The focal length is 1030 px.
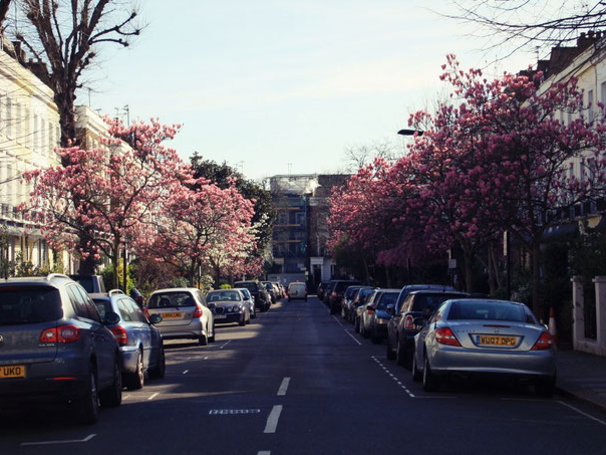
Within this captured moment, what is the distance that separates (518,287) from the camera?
1294 inches

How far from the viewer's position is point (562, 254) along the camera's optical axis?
33069mm

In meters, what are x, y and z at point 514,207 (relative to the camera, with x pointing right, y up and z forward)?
(5.42, 0.51, 26.43)

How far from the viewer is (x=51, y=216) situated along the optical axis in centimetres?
4267

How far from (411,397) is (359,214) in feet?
116

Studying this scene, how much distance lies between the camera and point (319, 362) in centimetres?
2240

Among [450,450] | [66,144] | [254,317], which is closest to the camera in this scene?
[450,450]

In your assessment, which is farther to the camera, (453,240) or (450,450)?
(453,240)

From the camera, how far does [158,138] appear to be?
41.8m

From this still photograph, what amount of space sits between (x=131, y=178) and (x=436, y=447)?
104 feet

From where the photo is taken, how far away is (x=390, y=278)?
65026 millimetres

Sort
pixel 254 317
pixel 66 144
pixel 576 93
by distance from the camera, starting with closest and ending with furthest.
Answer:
pixel 576 93, pixel 66 144, pixel 254 317

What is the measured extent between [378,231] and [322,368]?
83.9ft

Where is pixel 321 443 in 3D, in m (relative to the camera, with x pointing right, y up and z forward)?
(0.18, -2.14, 10.23)

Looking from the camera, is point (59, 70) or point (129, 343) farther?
point (59, 70)

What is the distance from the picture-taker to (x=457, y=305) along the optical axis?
1584 cm

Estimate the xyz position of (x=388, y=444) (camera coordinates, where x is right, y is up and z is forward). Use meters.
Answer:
(0.85, -2.14, 10.18)

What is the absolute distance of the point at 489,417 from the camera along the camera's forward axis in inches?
491

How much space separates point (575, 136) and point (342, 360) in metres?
9.61

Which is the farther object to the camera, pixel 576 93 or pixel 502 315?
pixel 576 93

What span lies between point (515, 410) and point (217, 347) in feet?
54.7

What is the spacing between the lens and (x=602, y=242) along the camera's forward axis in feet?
76.5

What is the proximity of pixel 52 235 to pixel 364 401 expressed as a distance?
2968cm
